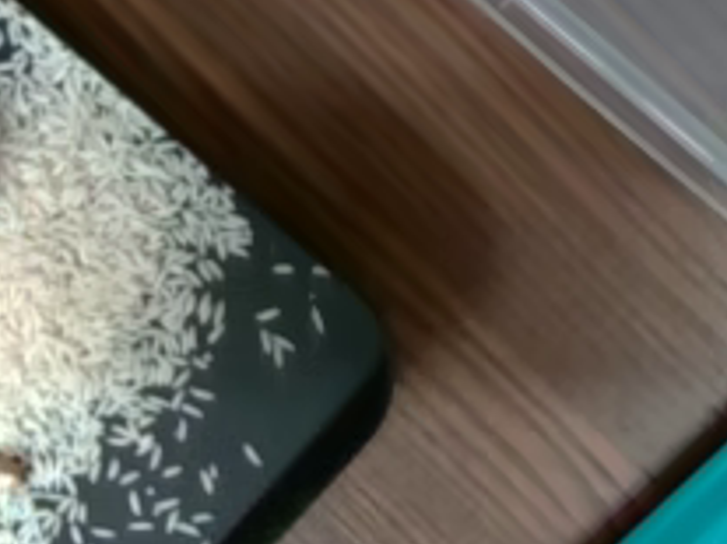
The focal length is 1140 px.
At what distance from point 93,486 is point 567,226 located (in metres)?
0.150

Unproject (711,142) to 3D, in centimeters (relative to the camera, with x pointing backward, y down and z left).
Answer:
(-19.4, -2.2, -6.0)

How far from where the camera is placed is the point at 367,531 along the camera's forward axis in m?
0.317

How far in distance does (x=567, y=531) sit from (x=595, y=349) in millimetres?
52

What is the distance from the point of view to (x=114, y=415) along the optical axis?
12.68 inches

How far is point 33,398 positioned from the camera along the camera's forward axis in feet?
1.067

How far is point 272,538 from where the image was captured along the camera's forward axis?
313 millimetres

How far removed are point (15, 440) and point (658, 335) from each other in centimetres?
18.0

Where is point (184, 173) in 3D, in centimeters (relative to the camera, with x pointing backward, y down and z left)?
(-31.3, -2.5, 4.6)

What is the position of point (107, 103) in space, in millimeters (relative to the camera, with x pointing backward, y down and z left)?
(-315, -43, 66)

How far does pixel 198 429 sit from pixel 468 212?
3.75 inches

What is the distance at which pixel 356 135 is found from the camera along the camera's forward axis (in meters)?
0.308

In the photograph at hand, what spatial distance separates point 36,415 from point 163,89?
96mm

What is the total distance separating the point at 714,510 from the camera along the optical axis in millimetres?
295

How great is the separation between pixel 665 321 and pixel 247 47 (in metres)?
0.131

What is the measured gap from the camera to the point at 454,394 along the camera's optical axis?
12.17 inches

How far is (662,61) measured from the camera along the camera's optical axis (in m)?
0.284

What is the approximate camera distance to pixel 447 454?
0.311m
